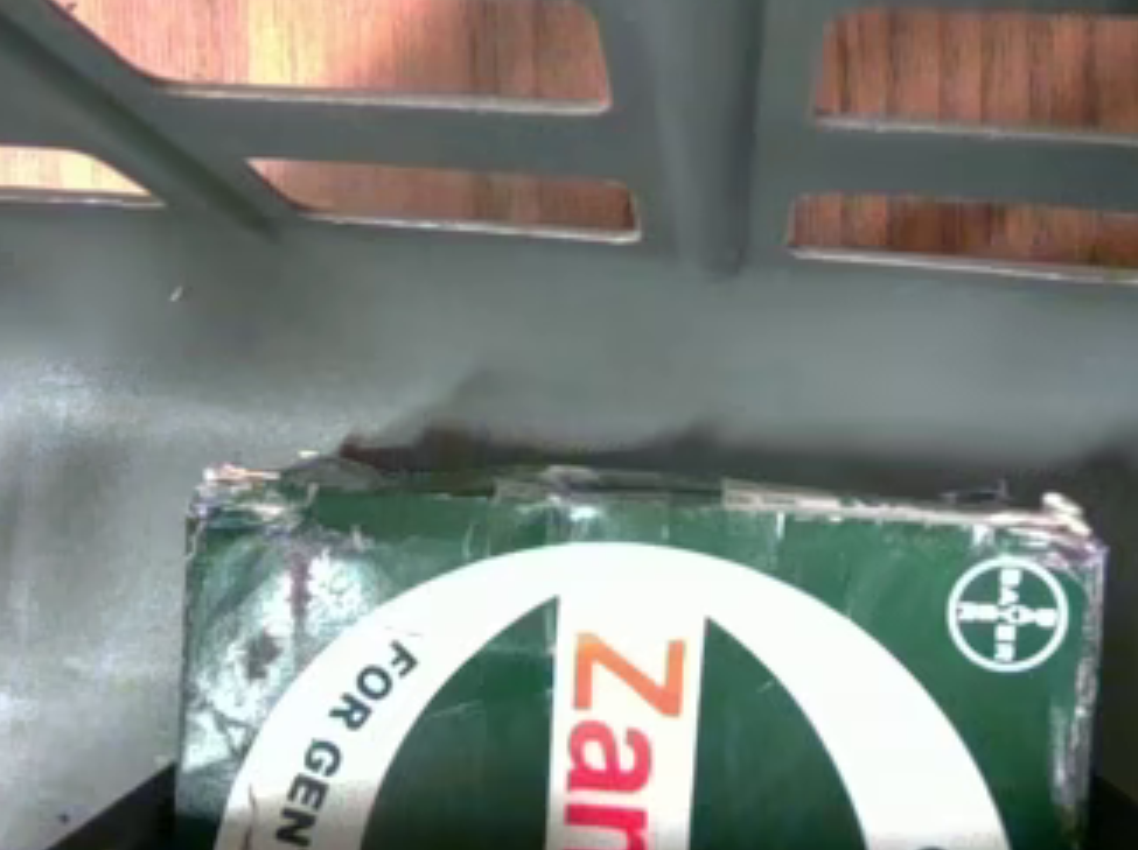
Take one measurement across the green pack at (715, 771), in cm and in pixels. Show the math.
True size ≈ 6.4 cm
Opposite edges: (184, 756), (1087, 782)
Apparent size = √((1087 − 184)² + (782 − 756)²) = 903 px
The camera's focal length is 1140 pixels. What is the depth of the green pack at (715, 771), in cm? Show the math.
Depth = focal length × true size / apparent size = 1140 × 6.4 / 903 = 8.1 cm
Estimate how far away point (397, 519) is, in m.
0.08
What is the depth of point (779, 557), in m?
0.08
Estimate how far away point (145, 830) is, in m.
0.08
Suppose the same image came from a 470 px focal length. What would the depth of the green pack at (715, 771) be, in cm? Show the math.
Depth = focal length × true size / apparent size = 470 × 6.4 / 903 = 3.3 cm
